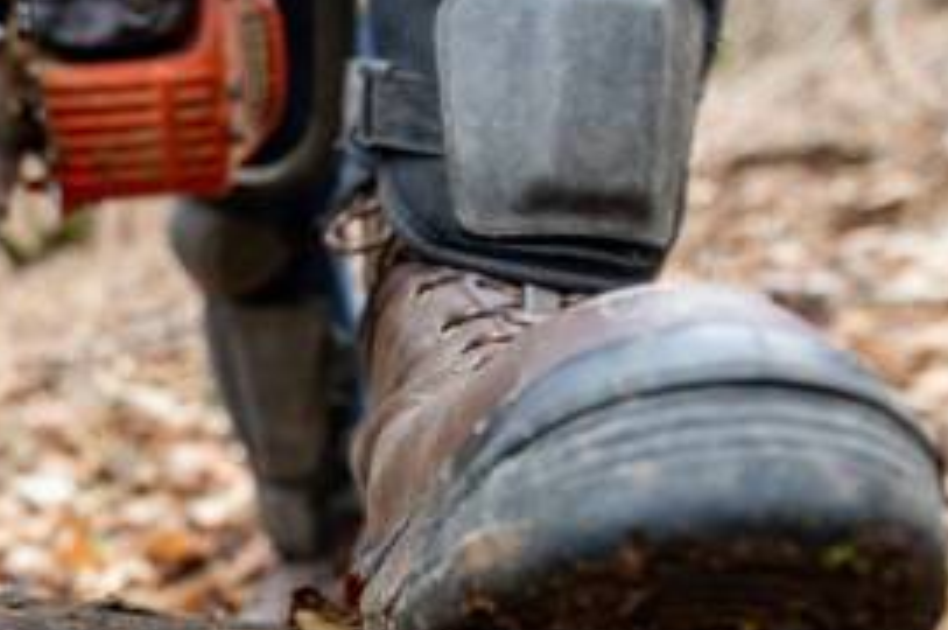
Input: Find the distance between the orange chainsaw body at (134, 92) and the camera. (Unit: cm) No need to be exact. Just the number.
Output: 54
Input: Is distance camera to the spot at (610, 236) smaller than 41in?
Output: Yes
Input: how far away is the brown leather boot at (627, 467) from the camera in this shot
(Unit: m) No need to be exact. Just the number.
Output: 0.29
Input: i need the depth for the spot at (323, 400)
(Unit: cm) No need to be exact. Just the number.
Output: 75
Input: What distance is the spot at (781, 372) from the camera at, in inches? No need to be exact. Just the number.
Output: 12
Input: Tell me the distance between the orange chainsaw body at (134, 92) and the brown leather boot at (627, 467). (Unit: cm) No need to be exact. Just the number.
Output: 32
